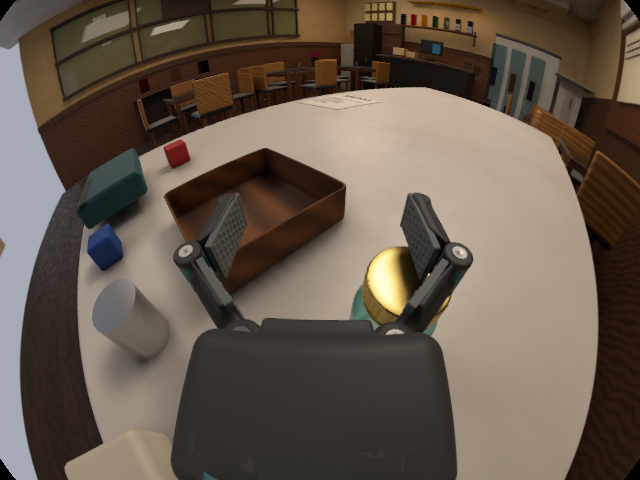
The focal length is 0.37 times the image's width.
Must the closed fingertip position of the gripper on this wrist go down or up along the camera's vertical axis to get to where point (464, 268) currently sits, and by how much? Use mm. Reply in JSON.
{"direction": "down", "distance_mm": 31}

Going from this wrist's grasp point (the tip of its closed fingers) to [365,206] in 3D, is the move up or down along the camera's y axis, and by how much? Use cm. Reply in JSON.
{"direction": "up", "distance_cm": 2.7}

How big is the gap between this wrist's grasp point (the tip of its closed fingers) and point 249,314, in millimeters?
130

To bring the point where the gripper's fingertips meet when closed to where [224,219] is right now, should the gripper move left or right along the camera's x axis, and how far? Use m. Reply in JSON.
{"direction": "left", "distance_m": 0.050}

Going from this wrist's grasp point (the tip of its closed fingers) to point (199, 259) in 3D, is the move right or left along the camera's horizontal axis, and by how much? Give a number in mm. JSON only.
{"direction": "left", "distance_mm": 54}

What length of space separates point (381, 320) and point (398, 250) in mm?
44

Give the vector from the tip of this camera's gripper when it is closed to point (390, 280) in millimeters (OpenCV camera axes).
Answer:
(36, 41, -15)

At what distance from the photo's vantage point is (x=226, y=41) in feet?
10.220

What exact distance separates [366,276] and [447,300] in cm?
4.7

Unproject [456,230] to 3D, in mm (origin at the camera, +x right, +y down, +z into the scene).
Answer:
(184, -13, 277)

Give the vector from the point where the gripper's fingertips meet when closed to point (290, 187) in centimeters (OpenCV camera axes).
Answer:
(-4.7, -6.1, 21.3)

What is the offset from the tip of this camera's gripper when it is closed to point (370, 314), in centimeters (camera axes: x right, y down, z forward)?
(2.6, 6.1, -1.1)

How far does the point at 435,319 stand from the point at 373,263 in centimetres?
4.7

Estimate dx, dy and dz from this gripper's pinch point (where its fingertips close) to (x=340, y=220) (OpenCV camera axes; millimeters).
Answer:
(24, -5, 152)

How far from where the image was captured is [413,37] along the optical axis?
368.9 cm

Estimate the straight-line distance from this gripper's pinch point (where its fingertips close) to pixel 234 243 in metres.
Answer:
0.055

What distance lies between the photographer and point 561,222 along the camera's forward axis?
11.42 inches

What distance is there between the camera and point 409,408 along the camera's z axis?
0.132 ft

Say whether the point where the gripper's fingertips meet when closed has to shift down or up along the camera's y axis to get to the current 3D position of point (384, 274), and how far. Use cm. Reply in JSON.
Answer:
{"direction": "down", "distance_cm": 3.8}

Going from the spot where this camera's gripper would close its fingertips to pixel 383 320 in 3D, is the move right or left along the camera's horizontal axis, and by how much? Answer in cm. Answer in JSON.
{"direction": "right", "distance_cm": 3.1}
